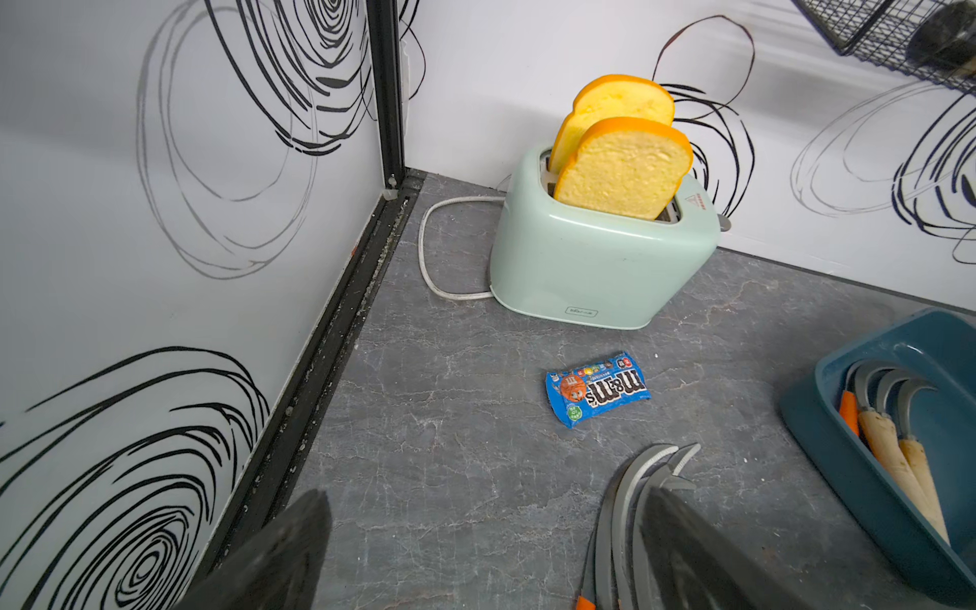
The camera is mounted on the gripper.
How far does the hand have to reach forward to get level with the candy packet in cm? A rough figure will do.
roughly 25 cm

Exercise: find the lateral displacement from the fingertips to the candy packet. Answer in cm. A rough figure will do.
12 cm right

